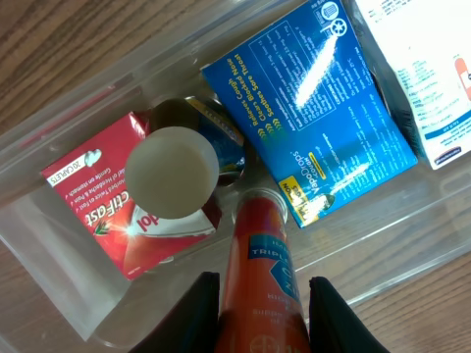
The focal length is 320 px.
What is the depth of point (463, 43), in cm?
15.4
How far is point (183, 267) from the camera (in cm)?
24.7
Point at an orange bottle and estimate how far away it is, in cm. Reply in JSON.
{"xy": [262, 323], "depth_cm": 7.8}
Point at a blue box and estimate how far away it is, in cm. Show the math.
Location: (292, 83)
Endpoints: (265, 28), (363, 193)
Span in pixels = sqrt((363 - 265)^2 + (193 - 28)^2) = 192 px
Physical span ≈ 10.4 cm
Depth = focal length * physical span / span in pixels = 320 * 10.4 / 192 = 17.3 cm
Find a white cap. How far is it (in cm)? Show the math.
Location: (173, 166)
Endpoints: (139, 206), (206, 139)
Span in pixels = sqrt((206 - 139)^2 + (206 - 139)^2) = 95 px
Physical span ≈ 3.2 cm
Depth = focal length * physical span / span in pixels = 320 * 3.2 / 95 = 10.8 cm
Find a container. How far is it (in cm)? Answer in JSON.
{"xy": [39, 290], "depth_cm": 25.2}
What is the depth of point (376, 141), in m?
0.175
